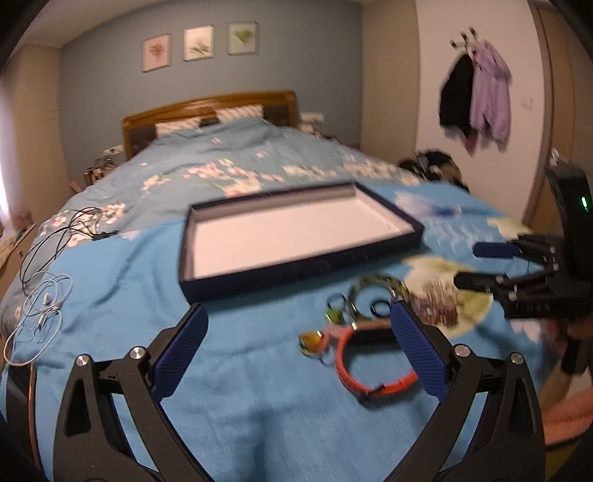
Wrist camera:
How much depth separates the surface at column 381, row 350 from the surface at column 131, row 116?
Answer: Approximately 1.42 m
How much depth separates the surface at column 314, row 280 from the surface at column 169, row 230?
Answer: Approximately 0.09 m
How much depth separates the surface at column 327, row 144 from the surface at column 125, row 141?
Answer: Approximately 0.30 m
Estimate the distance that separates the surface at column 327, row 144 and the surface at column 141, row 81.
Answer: Approximately 2.02 m
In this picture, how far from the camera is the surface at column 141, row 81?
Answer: Approximately 1.45 m
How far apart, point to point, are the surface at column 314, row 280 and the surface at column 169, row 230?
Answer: Approximately 0.24 m
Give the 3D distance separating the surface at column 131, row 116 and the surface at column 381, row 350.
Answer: Approximately 2.62 m
